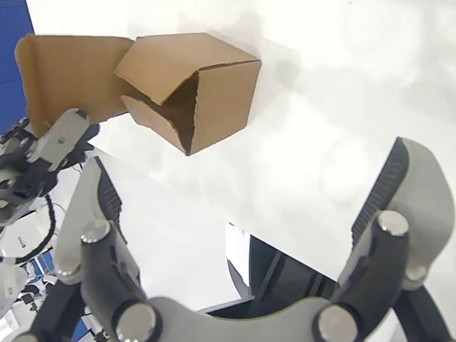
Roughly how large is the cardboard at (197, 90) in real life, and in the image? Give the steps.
True size ≈ 13.1 cm
Edges: (130, 47), (246, 122)
Size in the image = √((246 - 130)² + (122 - 47)²) = 138 px
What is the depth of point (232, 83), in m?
0.23
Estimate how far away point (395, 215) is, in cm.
7.8
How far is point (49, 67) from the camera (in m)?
0.20
